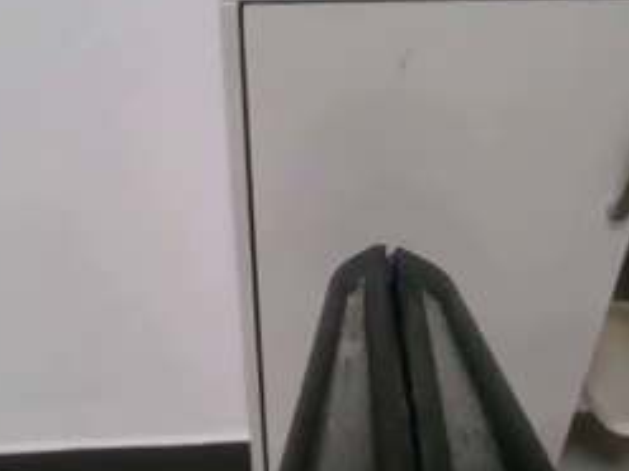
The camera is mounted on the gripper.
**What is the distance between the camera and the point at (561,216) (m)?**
about 0.518 metres

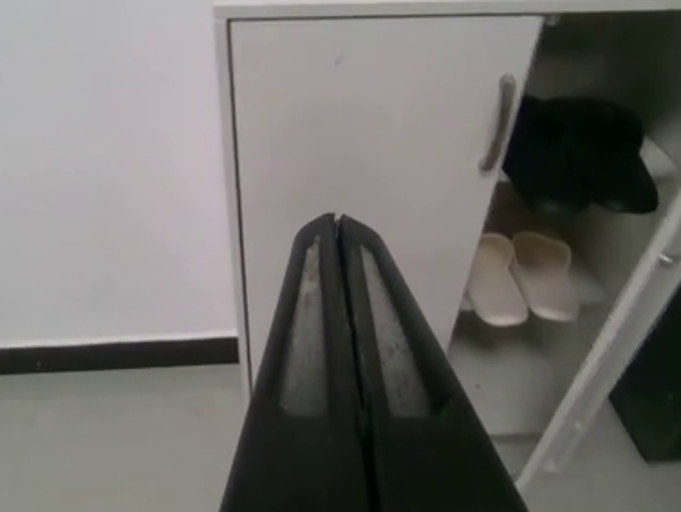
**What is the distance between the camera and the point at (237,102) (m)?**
about 0.463 metres

